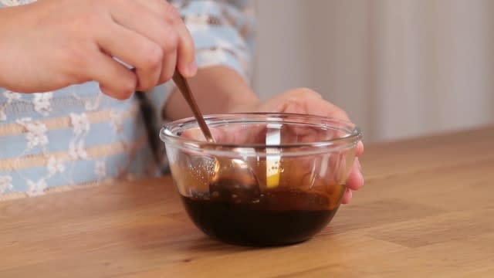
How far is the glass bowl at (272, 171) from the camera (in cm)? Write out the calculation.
Endpoints: (159, 135), (361, 135)
Physical size ≈ 17.0 cm
Size in pixels = 361 - 159 = 202 px
Focal length ≈ 880 px
Distance = focal length · physical size / size in pixels = 880 · 17.0 / 202 = 74.1 cm
